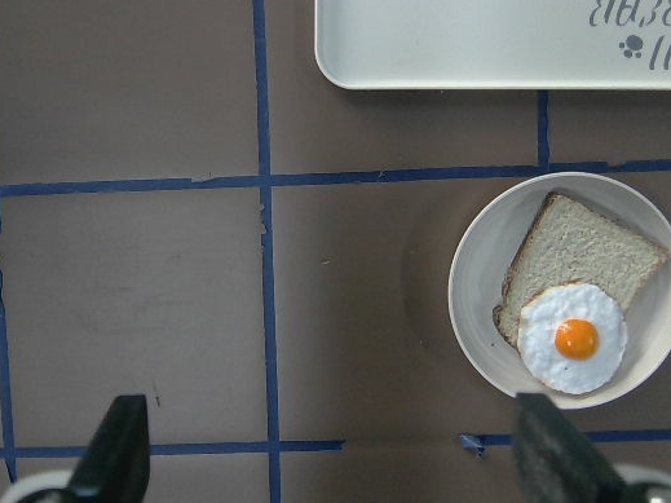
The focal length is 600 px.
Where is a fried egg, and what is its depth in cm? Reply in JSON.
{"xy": [573, 325], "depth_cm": 48.7}
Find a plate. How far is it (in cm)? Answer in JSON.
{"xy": [486, 250], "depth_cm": 51.3}
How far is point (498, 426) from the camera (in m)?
0.528
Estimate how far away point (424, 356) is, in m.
0.526
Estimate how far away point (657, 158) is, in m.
0.512
